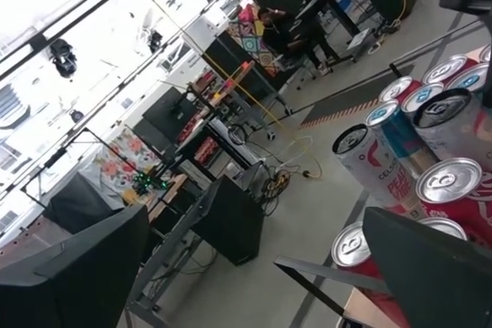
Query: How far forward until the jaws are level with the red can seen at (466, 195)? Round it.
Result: 0.12 metres
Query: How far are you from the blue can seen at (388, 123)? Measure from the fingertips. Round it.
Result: 0.37 metres
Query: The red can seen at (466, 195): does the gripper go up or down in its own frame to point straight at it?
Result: down
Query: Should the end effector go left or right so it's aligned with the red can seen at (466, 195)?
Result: right
